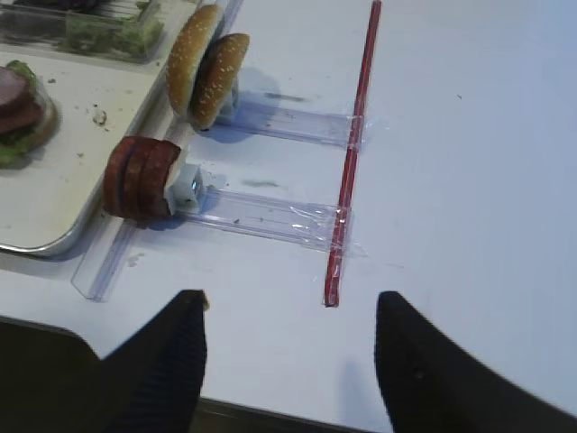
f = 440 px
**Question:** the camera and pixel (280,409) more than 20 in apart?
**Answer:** no

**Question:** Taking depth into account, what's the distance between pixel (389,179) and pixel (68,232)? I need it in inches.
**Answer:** 10.3

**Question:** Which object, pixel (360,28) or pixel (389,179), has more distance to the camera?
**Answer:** pixel (360,28)

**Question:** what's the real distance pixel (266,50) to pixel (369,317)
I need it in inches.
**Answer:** 12.3

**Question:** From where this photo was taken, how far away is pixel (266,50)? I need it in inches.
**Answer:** 19.1

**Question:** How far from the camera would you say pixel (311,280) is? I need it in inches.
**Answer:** 13.1

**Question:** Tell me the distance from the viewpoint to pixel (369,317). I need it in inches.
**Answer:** 12.5

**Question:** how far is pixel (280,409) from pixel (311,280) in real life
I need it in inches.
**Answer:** 3.6

